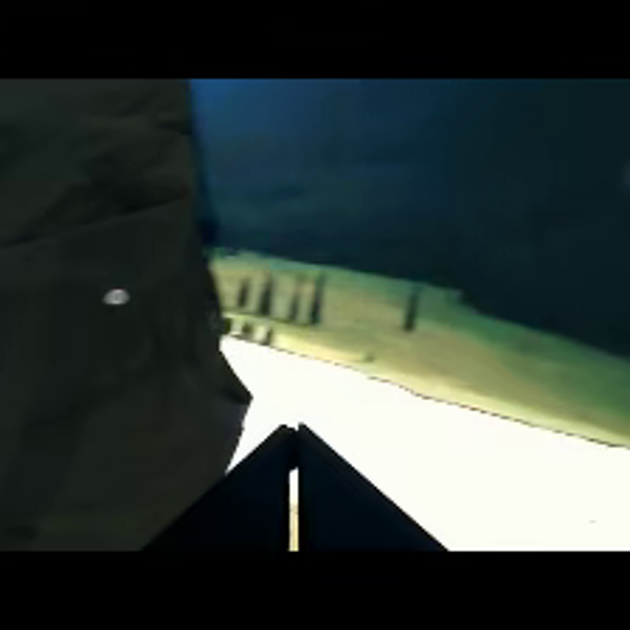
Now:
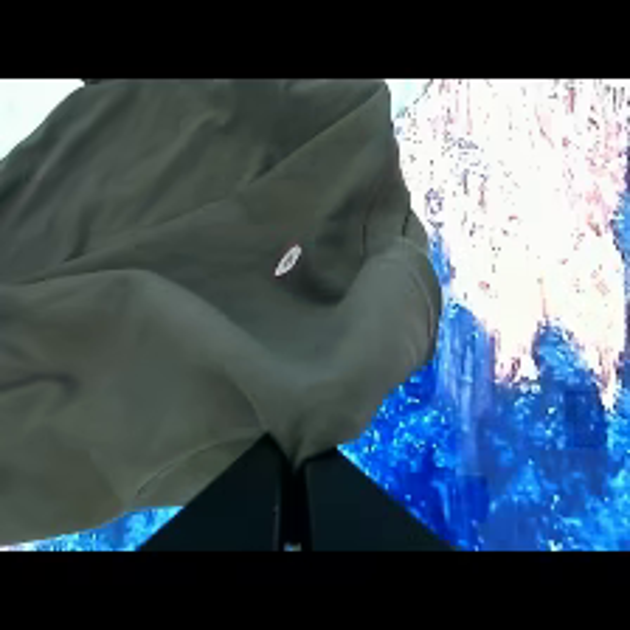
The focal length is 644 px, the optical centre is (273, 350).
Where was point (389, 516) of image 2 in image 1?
on the gripper
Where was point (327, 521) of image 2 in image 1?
on the gripper
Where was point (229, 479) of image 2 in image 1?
on the gripper
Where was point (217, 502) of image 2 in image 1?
on the gripper
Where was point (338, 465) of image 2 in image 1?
on the gripper
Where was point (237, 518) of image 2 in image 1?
on the gripper
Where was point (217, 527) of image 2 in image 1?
on the gripper
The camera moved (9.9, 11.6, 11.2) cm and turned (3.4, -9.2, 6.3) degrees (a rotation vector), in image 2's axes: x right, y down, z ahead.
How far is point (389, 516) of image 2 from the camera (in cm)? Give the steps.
Same point in image 1: it moves with the camera, so can't triangulate
Estimated depth ≈ 13.2 cm
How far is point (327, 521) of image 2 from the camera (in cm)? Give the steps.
Same point in image 1: it moves with the camera, so can't triangulate
Estimated depth ≈ 13.5 cm
